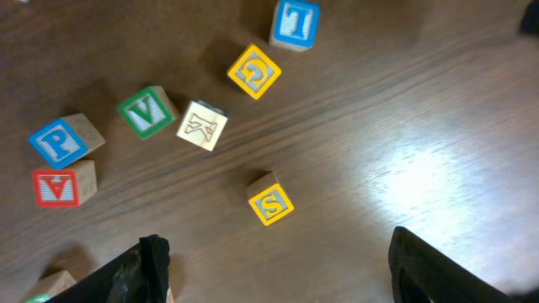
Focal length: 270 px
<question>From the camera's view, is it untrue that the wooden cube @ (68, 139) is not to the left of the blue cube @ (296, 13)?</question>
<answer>Yes</answer>
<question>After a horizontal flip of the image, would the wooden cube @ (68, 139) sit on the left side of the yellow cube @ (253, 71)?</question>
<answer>No</answer>
